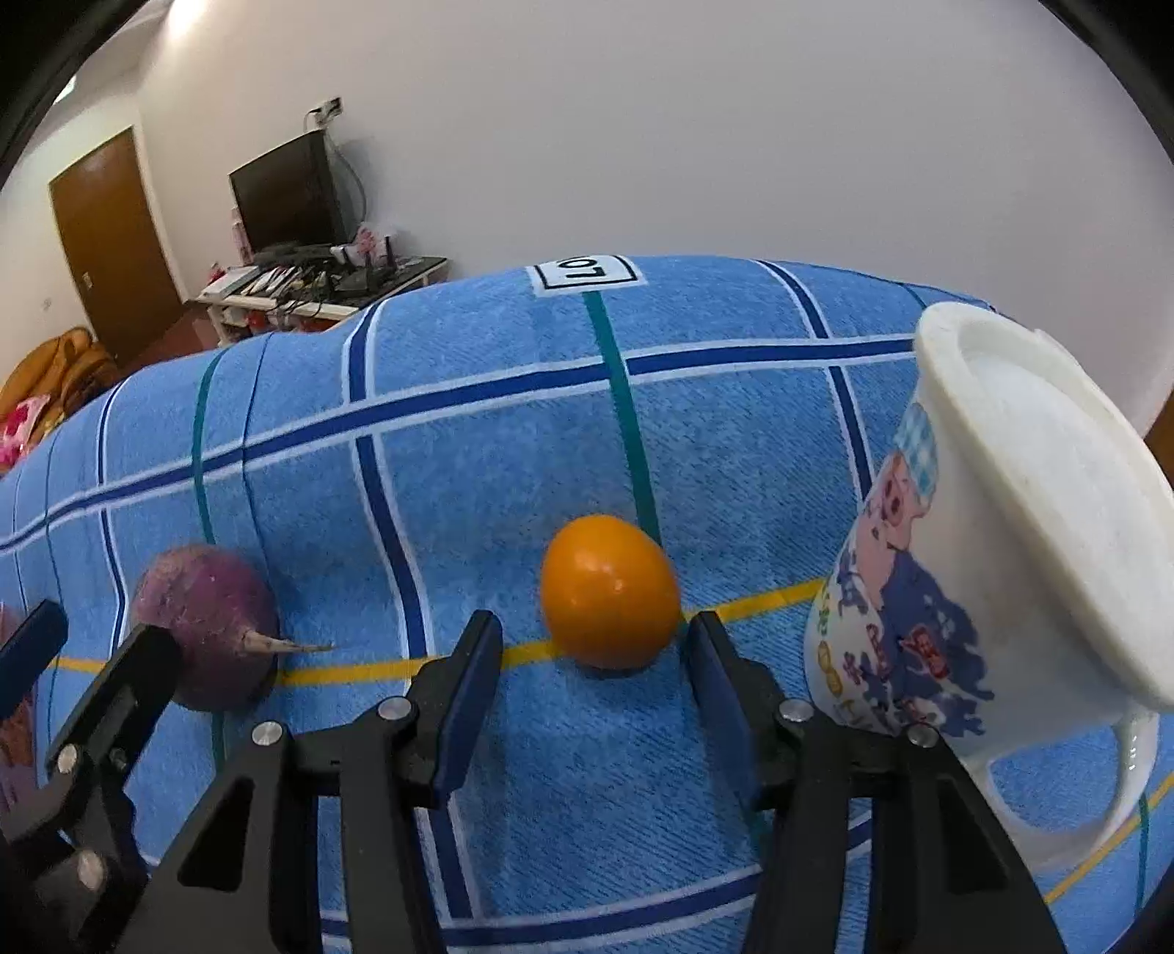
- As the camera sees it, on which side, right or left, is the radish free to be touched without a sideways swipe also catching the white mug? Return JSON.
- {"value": "left"}
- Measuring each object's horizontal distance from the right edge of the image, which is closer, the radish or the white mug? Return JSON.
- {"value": "the white mug"}
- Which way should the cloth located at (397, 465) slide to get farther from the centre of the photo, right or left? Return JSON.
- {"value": "left"}
